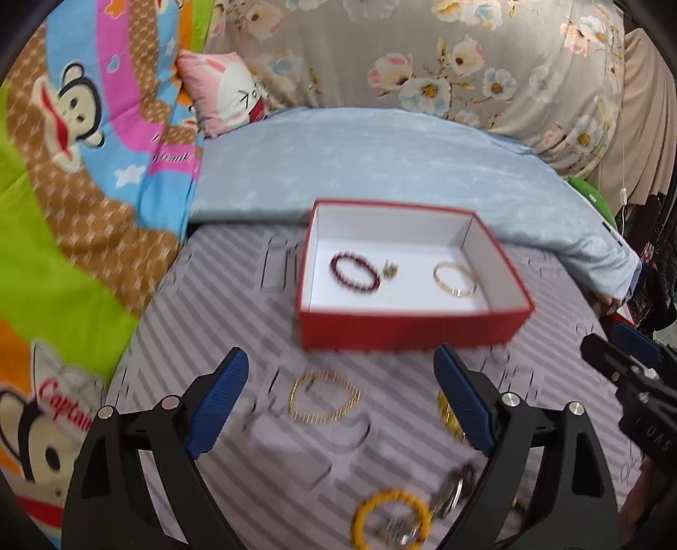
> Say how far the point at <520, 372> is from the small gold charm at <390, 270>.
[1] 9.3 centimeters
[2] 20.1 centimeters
[2]
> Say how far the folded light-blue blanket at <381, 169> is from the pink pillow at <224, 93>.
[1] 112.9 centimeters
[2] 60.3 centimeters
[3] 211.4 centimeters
[2]
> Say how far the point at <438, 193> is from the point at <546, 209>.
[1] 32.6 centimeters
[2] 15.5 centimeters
[1]
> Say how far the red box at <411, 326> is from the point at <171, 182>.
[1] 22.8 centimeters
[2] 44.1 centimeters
[2]
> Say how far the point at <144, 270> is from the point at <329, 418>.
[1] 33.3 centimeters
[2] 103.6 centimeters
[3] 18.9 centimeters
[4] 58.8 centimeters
[1]
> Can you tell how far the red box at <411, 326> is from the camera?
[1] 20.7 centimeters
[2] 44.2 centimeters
[1]
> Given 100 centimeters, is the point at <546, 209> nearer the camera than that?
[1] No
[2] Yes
[2]
